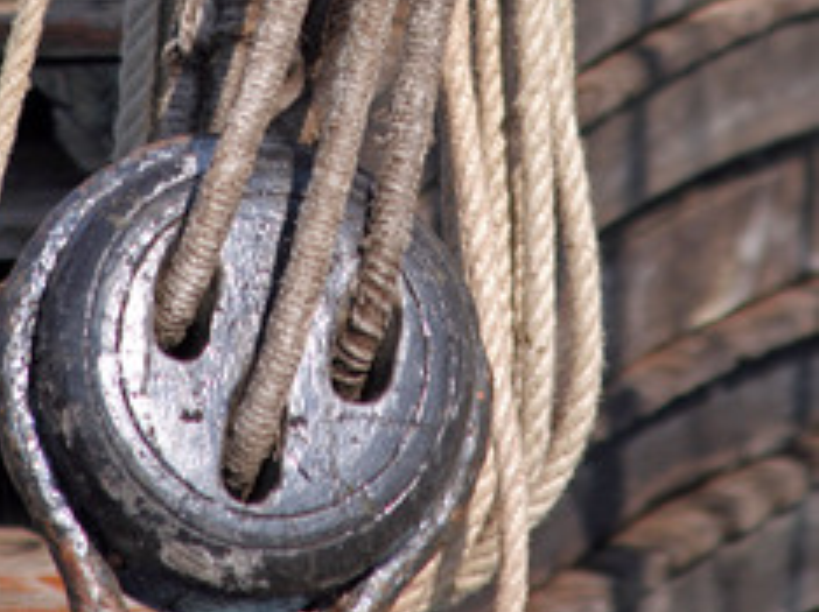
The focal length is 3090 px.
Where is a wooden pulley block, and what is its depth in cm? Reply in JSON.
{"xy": [194, 389], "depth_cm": 121.5}
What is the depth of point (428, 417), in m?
1.241
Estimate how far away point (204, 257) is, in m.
1.209
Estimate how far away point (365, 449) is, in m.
1.228
